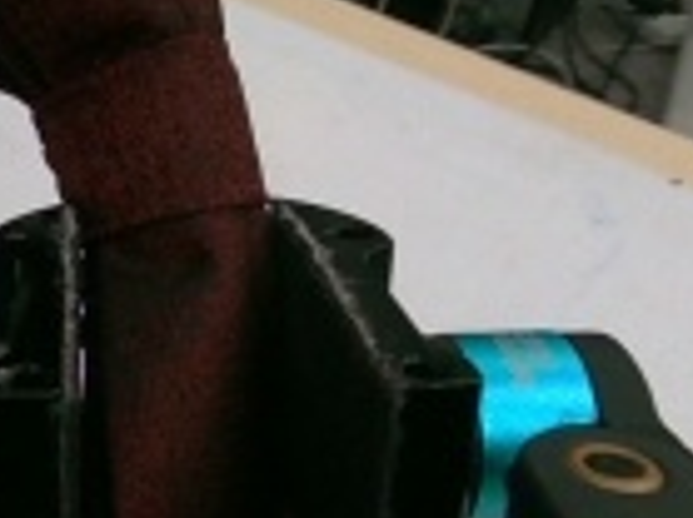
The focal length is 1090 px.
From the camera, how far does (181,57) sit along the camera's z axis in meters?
0.10

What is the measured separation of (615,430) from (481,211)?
0.29m

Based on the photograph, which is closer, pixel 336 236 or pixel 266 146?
pixel 336 236

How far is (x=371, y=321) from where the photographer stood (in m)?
0.09

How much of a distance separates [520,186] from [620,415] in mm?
305

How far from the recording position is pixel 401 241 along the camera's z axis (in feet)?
1.15

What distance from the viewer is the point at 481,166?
0.39m

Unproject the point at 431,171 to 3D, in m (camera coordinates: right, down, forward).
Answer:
(0.026, -0.030, 0.386)

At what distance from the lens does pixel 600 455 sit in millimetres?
76

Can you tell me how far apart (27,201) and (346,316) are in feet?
0.87

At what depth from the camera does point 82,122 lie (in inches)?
3.71

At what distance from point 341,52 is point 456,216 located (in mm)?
106

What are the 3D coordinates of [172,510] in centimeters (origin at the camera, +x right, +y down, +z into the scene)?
(-1.5, 2.2, 9.3)

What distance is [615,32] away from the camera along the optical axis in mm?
2012

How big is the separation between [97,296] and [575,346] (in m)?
0.04

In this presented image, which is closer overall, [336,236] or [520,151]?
[336,236]

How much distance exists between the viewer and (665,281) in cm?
36.0

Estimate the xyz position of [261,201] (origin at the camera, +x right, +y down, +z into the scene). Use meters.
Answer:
(-0.008, -0.005, 0.104)

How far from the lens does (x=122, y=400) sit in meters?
0.09

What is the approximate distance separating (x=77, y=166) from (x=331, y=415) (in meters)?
0.03
